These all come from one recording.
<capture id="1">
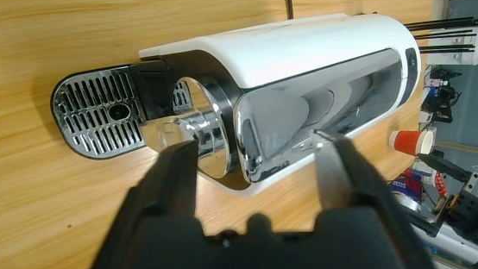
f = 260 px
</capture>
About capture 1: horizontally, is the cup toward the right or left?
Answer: right
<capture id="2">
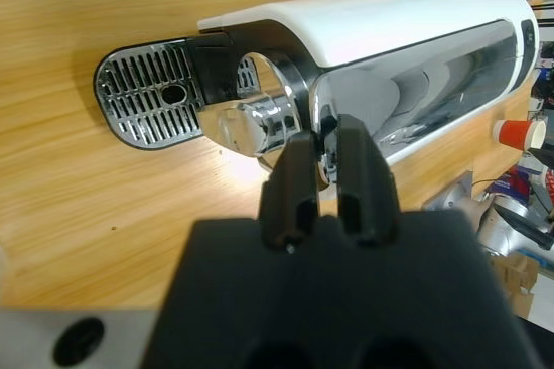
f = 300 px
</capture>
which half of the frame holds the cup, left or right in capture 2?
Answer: right
